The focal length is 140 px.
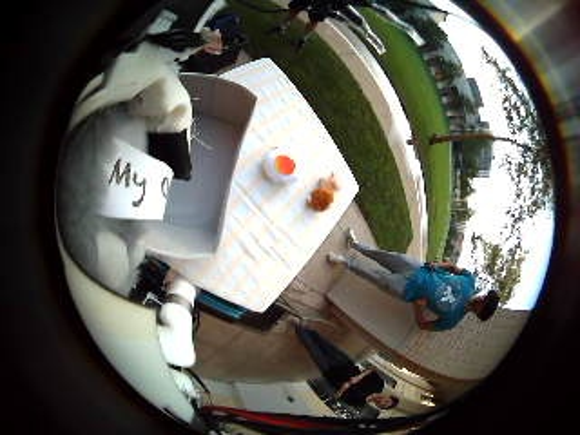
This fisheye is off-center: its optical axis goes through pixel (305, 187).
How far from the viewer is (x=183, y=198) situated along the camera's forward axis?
0.29 metres

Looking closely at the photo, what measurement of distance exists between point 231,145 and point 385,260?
62.35 inches

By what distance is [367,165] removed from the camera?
177.7 cm

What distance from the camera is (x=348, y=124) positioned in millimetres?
1529

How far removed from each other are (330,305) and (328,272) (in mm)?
670

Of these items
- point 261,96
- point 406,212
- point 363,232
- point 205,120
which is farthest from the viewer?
point 406,212

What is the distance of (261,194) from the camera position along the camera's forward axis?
0.42 meters

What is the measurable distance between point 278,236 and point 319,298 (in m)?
1.70

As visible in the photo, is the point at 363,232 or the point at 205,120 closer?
the point at 205,120

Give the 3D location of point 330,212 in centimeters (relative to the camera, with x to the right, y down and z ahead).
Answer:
(12.3, 5.3, 57.1)

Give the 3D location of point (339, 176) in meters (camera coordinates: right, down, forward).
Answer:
(0.168, -0.105, 0.586)

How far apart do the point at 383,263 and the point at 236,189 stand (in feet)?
4.99

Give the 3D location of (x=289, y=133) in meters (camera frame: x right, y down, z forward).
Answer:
(-0.045, -0.236, 0.448)

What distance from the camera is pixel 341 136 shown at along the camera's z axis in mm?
1491

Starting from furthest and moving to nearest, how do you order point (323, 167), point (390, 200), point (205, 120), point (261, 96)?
1. point (390, 200)
2. point (323, 167)
3. point (261, 96)
4. point (205, 120)

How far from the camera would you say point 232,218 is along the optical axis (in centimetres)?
37.7

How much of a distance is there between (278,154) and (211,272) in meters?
0.42

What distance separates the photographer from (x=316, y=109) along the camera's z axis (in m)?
1.46

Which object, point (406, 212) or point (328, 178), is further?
point (406, 212)

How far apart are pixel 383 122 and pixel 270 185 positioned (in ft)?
5.39

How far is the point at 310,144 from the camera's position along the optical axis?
0.50 meters

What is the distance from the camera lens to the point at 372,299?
121.4 cm

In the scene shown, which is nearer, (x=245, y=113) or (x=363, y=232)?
(x=245, y=113)
